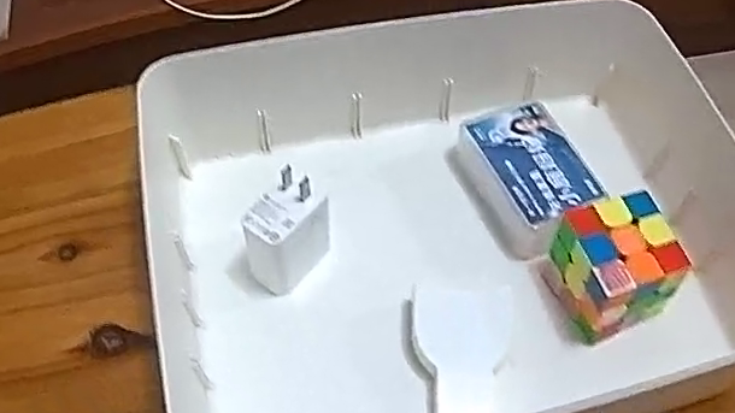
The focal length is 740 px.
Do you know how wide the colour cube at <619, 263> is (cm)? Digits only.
7.0
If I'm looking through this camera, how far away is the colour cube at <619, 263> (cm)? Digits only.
35.6
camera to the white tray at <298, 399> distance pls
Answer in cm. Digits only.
36.6
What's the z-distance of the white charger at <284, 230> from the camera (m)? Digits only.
0.359
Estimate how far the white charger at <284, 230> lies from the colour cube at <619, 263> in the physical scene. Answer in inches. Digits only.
6.5
